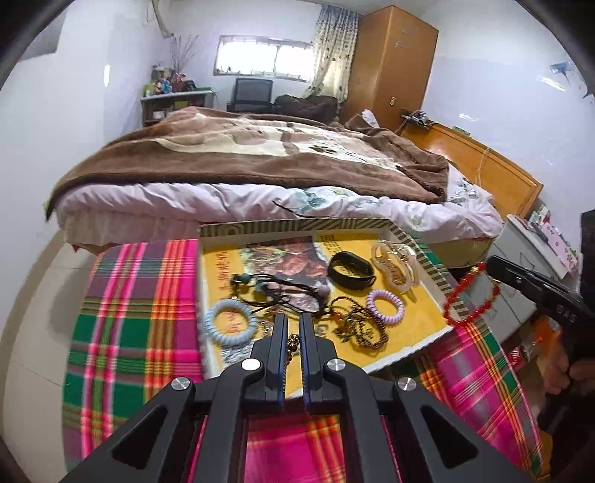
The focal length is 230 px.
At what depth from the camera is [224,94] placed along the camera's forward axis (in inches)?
78.62

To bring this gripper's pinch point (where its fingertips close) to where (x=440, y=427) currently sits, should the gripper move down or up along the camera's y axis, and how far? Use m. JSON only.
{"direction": "down", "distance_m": 0.017}

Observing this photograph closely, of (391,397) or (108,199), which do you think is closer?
(391,397)

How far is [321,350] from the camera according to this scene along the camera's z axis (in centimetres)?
8.9

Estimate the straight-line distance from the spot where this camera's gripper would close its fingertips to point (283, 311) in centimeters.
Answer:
11.6

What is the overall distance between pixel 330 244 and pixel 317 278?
0.271 ft

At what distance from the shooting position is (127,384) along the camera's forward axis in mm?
148

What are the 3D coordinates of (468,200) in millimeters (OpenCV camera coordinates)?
(887, -304, 893)

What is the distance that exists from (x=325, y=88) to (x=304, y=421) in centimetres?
289.5

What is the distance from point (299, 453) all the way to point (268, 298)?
16.8cm

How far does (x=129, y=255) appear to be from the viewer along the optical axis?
266 millimetres

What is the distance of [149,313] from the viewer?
8.36 inches

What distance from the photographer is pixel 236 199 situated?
21.11 inches

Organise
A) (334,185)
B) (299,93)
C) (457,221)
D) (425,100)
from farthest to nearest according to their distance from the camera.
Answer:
(299,93) → (425,100) → (457,221) → (334,185)

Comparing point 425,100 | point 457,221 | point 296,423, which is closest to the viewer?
point 296,423

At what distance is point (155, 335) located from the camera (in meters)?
0.20

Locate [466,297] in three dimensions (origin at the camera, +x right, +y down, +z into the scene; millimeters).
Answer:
(307, 67, 322)

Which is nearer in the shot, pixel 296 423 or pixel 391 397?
pixel 391 397

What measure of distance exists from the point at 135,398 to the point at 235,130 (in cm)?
105.1

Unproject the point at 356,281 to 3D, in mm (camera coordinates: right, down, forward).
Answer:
(78, 27, 280)

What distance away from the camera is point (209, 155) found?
2.252ft

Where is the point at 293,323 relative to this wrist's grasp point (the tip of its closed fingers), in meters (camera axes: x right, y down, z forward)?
(-0.001, 0.033, 0.105)

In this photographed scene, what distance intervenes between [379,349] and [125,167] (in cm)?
74.0

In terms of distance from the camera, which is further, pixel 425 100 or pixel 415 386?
pixel 425 100

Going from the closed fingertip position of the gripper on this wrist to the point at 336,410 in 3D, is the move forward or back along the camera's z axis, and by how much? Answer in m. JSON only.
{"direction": "back", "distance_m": 0.064}

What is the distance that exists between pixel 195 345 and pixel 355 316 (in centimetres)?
17.7

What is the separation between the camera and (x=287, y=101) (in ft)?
6.36
